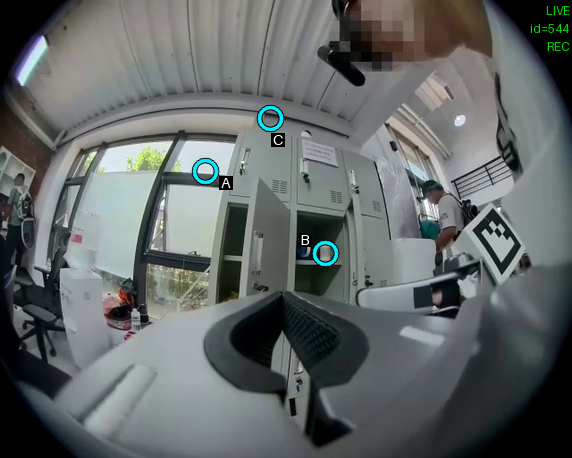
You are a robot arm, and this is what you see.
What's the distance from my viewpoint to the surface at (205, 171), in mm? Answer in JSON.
{"value_mm": 1334}
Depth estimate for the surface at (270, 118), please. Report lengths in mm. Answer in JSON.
{"value_mm": 1316}
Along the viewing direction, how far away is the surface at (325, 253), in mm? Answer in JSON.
{"value_mm": 632}
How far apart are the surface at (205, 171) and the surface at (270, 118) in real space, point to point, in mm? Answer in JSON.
{"value_mm": 975}
